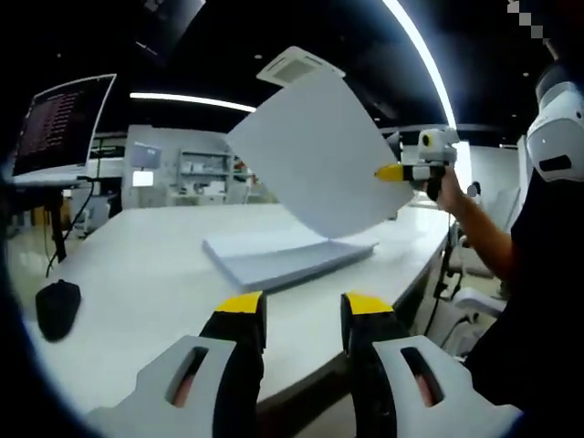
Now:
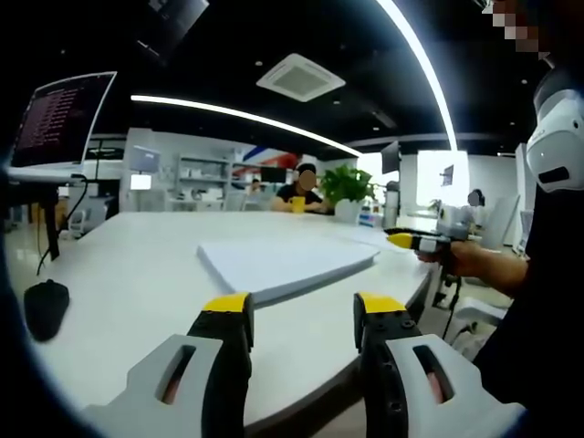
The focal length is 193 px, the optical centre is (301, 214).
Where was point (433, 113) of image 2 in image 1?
[434, 104]
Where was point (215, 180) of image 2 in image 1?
[217, 173]
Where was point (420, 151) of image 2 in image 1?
hidden
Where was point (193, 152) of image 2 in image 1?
[195, 147]
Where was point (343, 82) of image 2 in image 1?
[343, 74]
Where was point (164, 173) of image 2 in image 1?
[166, 169]
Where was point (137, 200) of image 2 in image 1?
[139, 196]
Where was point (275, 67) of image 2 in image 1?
[274, 59]
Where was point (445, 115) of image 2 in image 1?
[446, 106]
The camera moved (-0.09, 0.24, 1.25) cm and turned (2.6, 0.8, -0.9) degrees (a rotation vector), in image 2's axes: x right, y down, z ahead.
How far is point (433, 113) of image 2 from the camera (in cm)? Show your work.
Match in image 1: (434, 104)
Lens distortion: too large to triangulate
Depth ~ 303.6 cm
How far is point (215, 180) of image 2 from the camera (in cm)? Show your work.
Match in image 1: (217, 173)
Lens distortion: too large to triangulate
Depth ~ 500.0 cm
